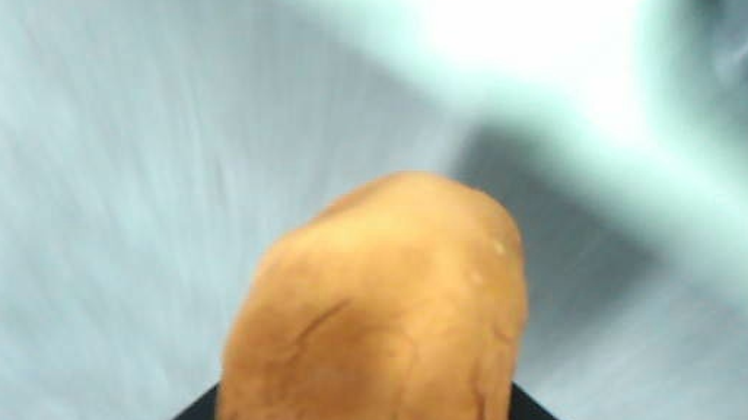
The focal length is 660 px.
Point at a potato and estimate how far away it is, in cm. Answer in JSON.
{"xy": [372, 387], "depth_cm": 9.0}
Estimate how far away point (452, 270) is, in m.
0.093
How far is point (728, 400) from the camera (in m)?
0.189
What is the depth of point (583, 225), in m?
0.186
